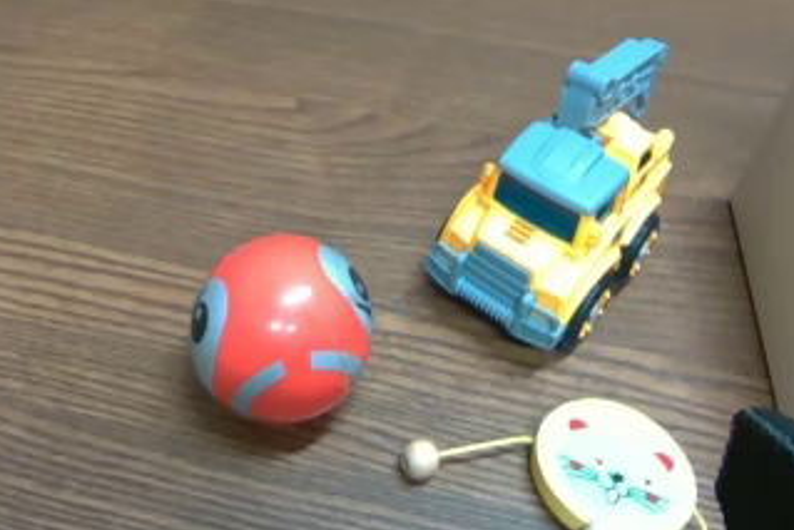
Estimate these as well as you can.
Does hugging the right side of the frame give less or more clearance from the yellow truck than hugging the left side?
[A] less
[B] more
A
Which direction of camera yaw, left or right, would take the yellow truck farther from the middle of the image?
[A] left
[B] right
A
